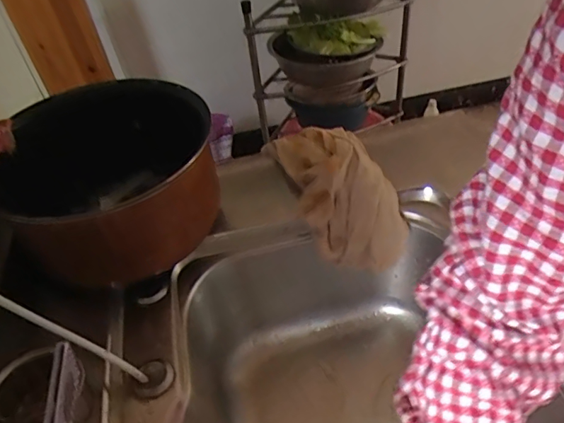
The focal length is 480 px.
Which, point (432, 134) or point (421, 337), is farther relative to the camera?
point (432, 134)

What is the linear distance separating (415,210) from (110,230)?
338mm

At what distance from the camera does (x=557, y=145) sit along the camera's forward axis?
232 millimetres

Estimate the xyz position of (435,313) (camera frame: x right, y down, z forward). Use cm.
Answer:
(11.2, 7.4, 34.3)

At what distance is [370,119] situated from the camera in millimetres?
1533

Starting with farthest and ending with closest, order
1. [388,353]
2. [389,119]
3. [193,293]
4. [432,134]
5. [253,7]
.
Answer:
[432,134] → [389,119] → [253,7] → [388,353] → [193,293]

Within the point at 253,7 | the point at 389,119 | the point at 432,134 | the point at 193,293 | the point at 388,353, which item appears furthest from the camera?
the point at 432,134

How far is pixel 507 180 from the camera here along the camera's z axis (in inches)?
10.72

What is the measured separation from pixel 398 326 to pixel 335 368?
10.2 cm

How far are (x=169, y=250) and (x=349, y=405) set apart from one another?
0.302 metres

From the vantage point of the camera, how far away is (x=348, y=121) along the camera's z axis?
1.465 meters

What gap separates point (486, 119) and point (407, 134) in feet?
1.225

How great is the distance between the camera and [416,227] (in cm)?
56.9

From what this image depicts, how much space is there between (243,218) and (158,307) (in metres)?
0.138

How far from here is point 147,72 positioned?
1.585 metres

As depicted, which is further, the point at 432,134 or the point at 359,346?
the point at 432,134

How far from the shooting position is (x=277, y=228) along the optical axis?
1.873 feet

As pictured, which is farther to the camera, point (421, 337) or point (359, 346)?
point (359, 346)

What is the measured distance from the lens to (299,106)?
1.364 m

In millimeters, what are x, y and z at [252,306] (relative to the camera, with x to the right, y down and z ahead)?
(-37, 120, 608)

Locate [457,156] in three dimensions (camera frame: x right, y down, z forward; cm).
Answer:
(73.6, -23.0, 197.9)

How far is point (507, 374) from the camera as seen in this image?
0.316m

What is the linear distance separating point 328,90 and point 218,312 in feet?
2.965
